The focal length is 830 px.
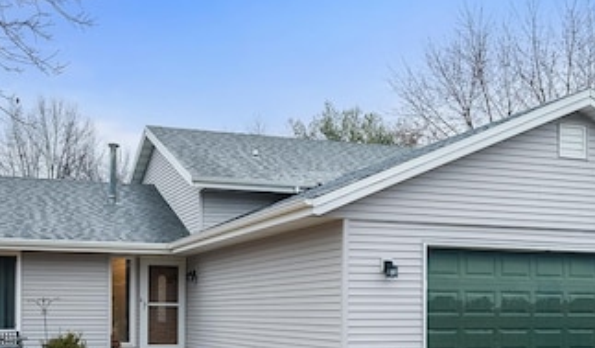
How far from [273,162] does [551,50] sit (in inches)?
634

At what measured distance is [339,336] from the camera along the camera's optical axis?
10734 mm

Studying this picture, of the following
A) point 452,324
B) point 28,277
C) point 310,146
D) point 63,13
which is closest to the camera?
point 63,13

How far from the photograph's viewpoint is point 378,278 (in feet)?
35.8

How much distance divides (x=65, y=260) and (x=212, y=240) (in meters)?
3.90

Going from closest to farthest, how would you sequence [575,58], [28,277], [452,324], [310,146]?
[452,324]
[28,277]
[310,146]
[575,58]

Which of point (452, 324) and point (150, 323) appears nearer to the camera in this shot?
point (452, 324)

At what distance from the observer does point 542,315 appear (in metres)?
11.9

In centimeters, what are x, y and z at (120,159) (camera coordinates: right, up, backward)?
(-832, 68, -3909)

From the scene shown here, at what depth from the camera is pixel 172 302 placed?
678 inches

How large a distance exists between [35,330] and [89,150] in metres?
23.1

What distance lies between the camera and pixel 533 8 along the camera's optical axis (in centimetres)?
2951

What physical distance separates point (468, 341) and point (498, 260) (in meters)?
1.23

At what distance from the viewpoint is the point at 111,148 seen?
1948cm

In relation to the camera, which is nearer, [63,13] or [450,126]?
[63,13]

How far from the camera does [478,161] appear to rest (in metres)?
11.6

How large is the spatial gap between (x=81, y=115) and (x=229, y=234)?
27.0m

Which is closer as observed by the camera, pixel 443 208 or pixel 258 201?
pixel 443 208

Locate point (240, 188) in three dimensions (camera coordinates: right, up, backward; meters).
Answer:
(-1.10, -0.29, -16.04)

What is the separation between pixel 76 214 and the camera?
17.2 m

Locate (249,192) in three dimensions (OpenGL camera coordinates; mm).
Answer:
(-952, -372, -16504)

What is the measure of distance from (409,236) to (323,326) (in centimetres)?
169

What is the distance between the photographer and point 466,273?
37.9ft
